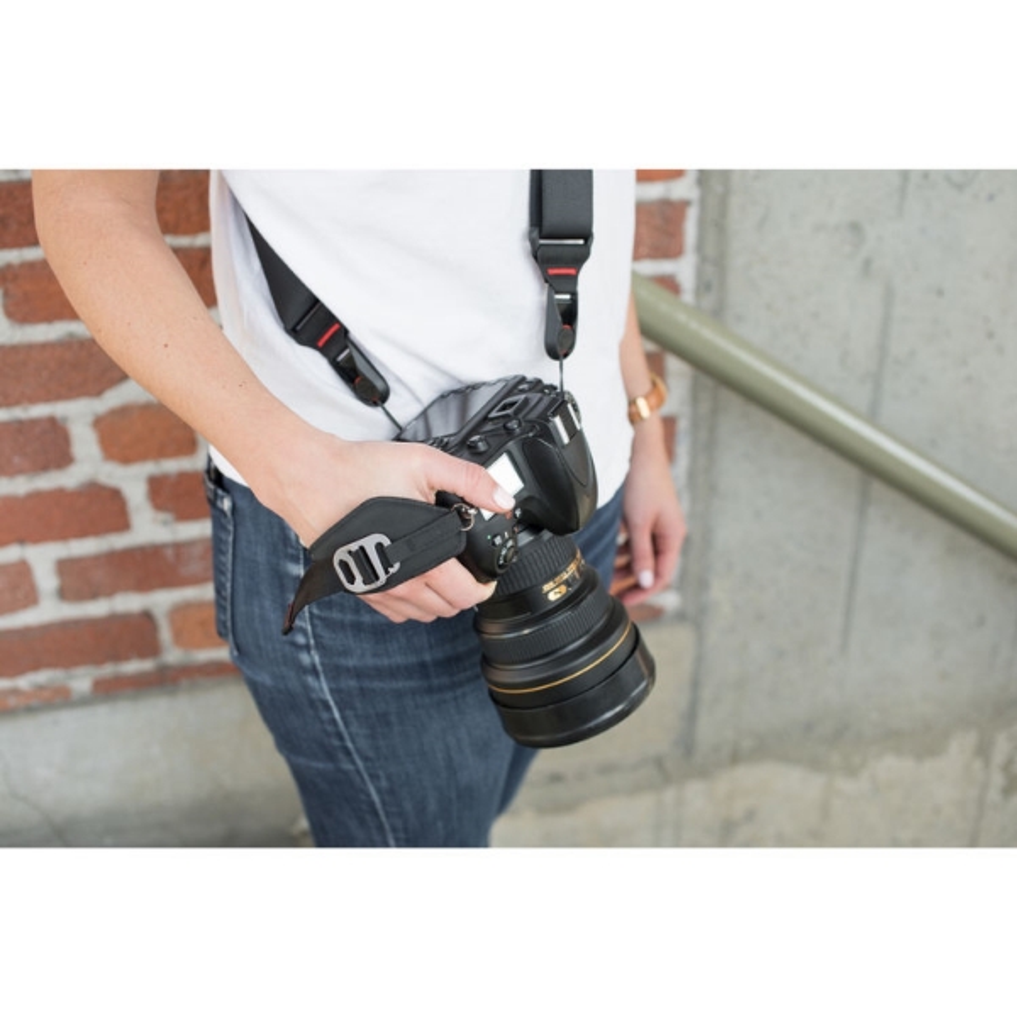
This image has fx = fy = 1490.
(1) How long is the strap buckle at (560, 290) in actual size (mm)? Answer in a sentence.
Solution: I make the strap buckle at (560, 290) about 88mm.
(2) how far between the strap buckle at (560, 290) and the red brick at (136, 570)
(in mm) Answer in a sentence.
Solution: My estimate is 636mm.
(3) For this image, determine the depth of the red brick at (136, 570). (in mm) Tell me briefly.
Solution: About 1514mm.
